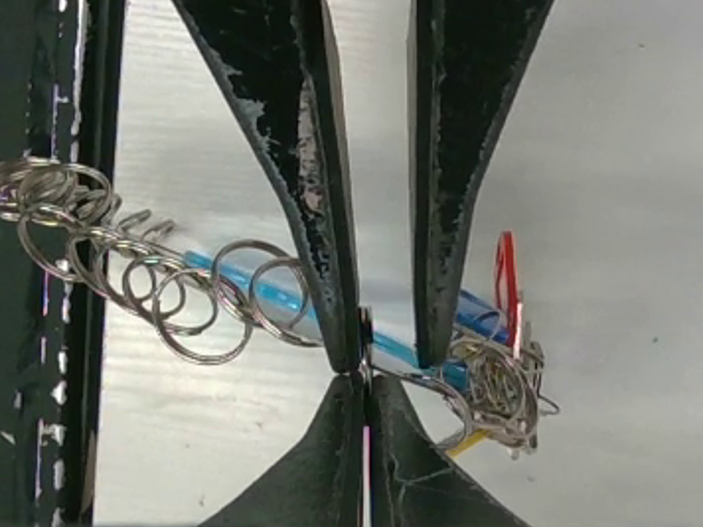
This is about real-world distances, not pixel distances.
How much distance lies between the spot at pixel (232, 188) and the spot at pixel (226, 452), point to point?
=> 0.103 meters
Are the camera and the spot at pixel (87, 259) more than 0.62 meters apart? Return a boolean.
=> false
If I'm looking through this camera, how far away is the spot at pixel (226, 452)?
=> 0.301 meters
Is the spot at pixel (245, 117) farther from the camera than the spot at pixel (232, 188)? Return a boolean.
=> false
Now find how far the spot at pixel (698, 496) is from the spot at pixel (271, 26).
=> 0.266 meters
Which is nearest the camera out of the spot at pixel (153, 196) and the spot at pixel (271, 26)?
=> the spot at pixel (271, 26)
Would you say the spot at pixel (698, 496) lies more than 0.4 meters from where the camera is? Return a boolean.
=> false
